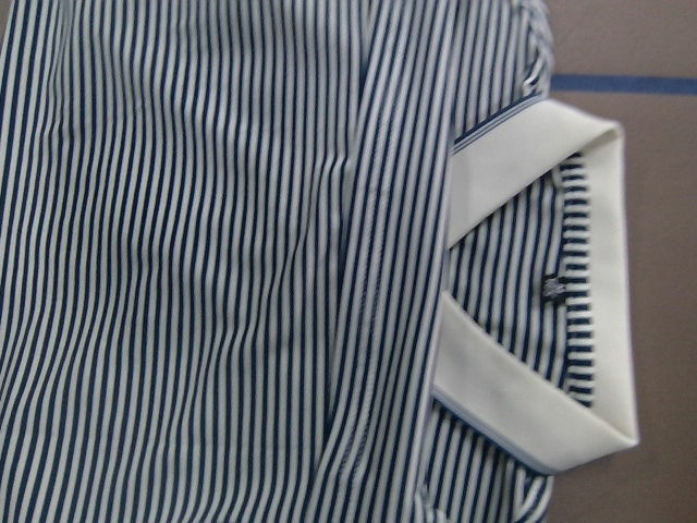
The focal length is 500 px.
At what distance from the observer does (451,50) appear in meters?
0.268

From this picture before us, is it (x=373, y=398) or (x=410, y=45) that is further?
(x=410, y=45)

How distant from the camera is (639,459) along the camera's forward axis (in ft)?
0.802

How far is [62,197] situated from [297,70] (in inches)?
5.79

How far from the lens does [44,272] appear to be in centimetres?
27.2

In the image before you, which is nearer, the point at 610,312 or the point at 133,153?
the point at 610,312

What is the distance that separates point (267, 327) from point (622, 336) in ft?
0.578

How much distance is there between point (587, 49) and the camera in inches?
10.75

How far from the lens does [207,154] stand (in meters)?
0.272

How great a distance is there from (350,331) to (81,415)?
0.481 feet

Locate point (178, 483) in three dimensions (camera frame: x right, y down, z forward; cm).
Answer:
(-8.6, 11.2, 25.3)

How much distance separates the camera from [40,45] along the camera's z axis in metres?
0.289

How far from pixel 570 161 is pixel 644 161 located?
4.2 cm

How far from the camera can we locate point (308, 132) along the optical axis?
271 millimetres

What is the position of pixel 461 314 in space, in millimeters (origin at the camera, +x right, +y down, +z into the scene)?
(56, 28, 255)

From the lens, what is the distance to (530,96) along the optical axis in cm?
26.0

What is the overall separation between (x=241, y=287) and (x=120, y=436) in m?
0.098

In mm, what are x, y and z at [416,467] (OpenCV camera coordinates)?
(32, 99, 239)

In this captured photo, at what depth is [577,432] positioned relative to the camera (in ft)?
0.774

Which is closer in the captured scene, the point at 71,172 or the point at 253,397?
the point at 253,397

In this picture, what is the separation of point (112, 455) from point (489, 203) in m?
0.232
